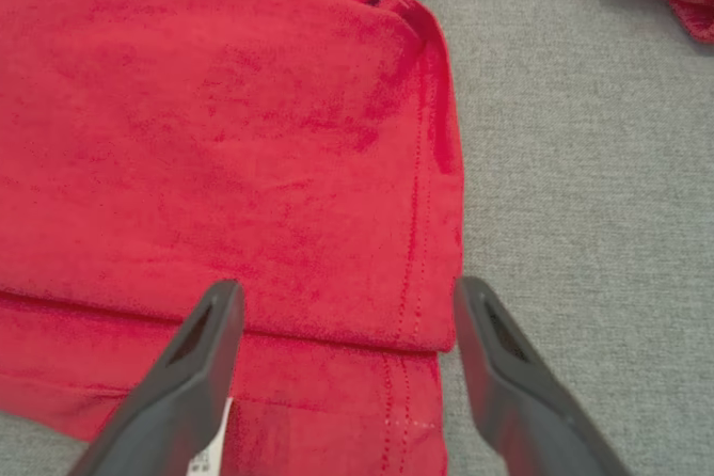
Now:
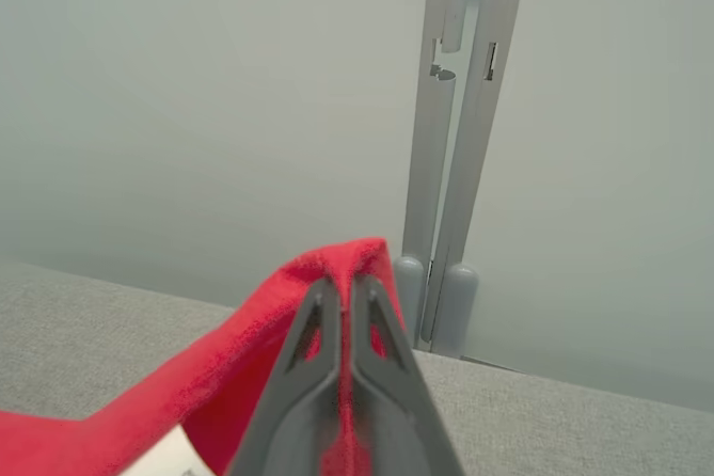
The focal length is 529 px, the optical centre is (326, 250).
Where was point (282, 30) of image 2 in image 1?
out of view
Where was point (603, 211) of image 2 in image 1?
out of view
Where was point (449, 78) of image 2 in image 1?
out of view
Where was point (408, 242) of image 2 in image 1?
out of view
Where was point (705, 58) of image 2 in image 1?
out of view
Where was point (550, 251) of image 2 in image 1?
out of view
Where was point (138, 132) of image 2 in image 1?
out of view
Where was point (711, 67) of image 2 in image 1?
out of view
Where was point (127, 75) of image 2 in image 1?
out of view
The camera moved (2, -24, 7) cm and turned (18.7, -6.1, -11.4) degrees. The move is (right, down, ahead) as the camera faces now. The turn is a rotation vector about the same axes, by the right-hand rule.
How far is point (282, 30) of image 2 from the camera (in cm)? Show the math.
Same point in image 1: out of view, so can't triangulate
Estimated depth ≈ 53.3 cm
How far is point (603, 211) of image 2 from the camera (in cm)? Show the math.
Same point in image 1: out of view, so can't triangulate
Estimated depth ≈ 56.0 cm
